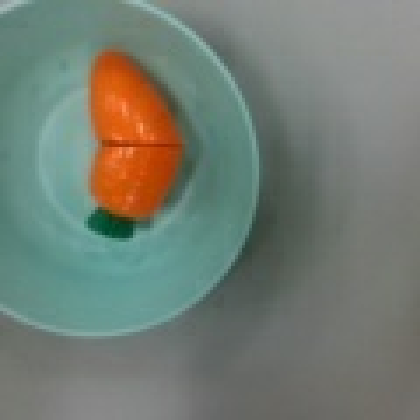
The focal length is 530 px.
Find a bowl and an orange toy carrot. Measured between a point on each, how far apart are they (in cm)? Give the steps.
Bowl: at (57, 274), depth ≈ 24.0 cm
Orange toy carrot: at (138, 155), depth ≈ 21.6 cm
Offset across the image ≈ 6.4 cm
Depth offset = 24.0 − 21.6 = 2.4 cm
Straight-line distance = √(offset across the image² + depth offset²) = √(6.4² + 2.4²) = 6.8 cm
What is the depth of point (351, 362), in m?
0.263
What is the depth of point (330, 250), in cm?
25.5
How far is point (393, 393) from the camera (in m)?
0.264
